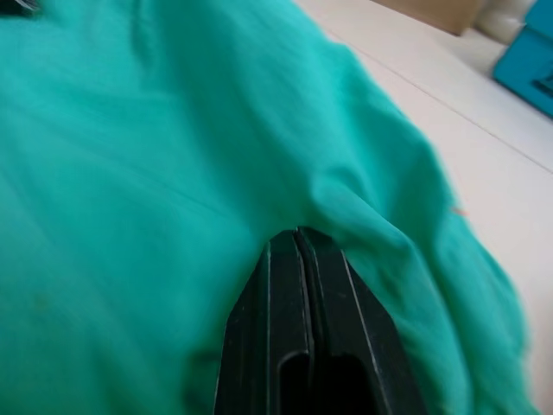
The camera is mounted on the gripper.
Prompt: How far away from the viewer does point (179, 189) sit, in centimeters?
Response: 10

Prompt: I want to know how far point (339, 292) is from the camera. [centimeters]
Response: 7

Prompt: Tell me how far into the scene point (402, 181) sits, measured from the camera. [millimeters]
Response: 105

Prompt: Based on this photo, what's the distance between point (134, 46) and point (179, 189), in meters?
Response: 0.07

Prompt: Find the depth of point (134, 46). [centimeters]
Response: 13

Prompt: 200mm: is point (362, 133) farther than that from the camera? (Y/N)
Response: N

